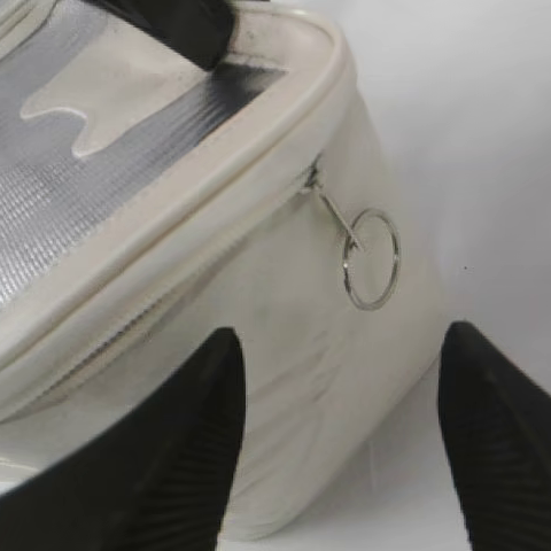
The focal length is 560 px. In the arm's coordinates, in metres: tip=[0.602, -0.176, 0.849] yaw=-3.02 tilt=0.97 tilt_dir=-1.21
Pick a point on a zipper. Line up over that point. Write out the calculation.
Zipper: pixel (179, 293)
Spot straight below the gripper: (433, 457)
Offset right in the image ~ -0.033 m
Offset up in the image ~ 0.017 m
Image right, in the arm's axes = (cos(yaw), sin(yaw)) = (cos(-3.02), sin(-3.02)) = (-0.993, -0.121)
Image up, in the arm's axes = (-sin(yaw), cos(yaw)) = (0.121, -0.993)
Move = offset right * image right + offset up * image up = -0.033 * (-0.993, -0.121) + 0.017 * (0.121, -0.993) = (0.035, -0.013) m
Target = tip + move = (0.602, -0.176) + (0.035, -0.013) = (0.637, -0.189) m
Distance to move = sqrt(0.035**2 + (-0.013)**2) = 0.037 m
Already lined up (within 0.02 m)? 0.037 >= 0.02, so no
